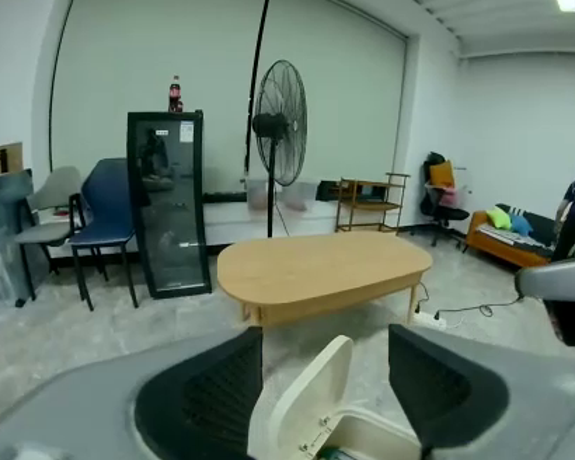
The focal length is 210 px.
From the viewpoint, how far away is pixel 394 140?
2236mm

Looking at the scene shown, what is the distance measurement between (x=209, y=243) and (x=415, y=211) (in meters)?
2.455

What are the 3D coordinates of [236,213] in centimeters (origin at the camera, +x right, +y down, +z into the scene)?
(-44.4, -13.7, 185.2)

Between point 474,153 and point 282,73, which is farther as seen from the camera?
point 474,153

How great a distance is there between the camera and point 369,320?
1108 mm

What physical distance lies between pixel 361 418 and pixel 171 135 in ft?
4.238

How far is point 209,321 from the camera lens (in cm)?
110.9

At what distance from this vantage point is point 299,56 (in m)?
1.628

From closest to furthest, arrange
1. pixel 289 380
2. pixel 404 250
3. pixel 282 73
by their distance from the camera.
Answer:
pixel 289 380
pixel 404 250
pixel 282 73

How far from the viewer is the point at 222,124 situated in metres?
1.685

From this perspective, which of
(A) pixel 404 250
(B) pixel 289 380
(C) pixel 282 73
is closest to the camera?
(B) pixel 289 380

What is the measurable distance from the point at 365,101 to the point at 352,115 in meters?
0.240

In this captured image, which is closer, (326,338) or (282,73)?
(326,338)

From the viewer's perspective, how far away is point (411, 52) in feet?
5.911

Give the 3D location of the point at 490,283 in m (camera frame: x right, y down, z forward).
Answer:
(1.773, 0.513, 1.332)

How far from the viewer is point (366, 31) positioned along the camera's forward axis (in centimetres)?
166.7

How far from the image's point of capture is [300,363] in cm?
86.9

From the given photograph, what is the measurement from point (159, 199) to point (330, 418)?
117.1cm

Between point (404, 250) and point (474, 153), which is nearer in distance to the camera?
point (404, 250)

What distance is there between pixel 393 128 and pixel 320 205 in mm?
1323

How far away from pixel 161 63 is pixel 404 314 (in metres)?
2.534

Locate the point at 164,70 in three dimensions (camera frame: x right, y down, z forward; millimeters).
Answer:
(-1027, -1224, 1378)

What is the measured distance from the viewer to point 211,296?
4.311 ft
